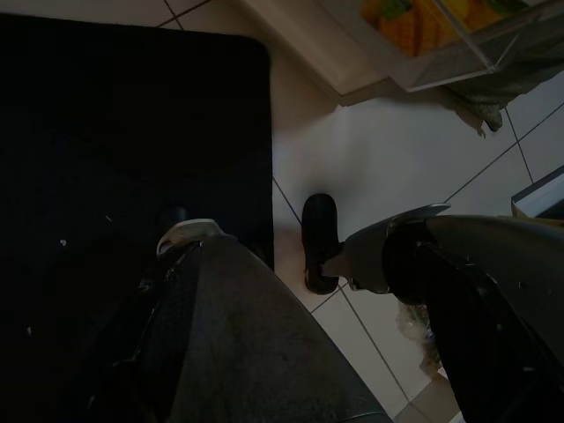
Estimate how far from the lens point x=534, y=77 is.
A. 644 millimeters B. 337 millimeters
A. 644 millimeters
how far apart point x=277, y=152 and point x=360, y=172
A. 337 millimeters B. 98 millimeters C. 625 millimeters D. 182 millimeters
D. 182 millimeters
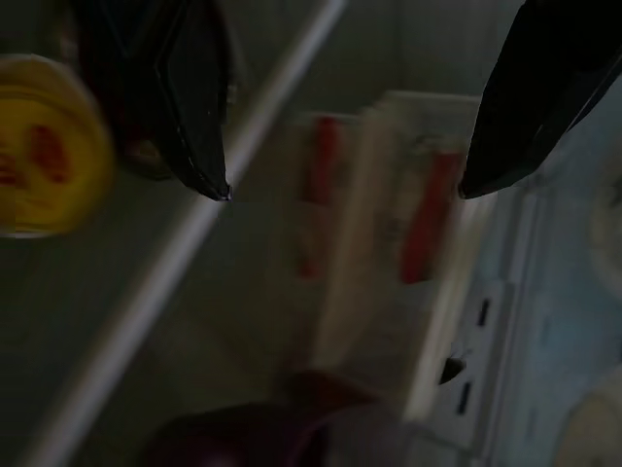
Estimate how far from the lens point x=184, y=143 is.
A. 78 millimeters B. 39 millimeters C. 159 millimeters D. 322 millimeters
A. 78 millimeters
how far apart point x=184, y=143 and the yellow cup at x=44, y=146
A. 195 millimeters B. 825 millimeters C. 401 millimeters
A. 195 millimeters
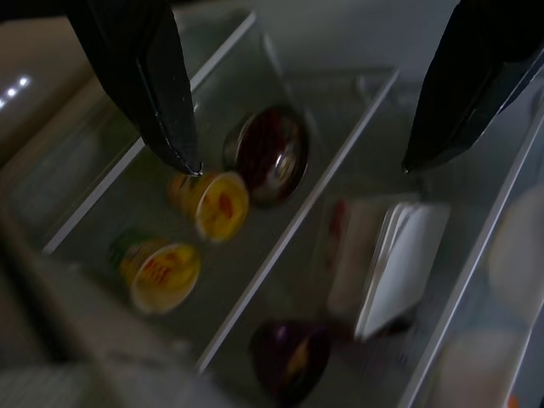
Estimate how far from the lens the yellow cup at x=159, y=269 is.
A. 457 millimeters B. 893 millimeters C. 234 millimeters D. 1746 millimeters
A. 457 millimeters
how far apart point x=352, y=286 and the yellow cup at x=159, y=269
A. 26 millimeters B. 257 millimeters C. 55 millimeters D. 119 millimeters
B. 257 millimeters
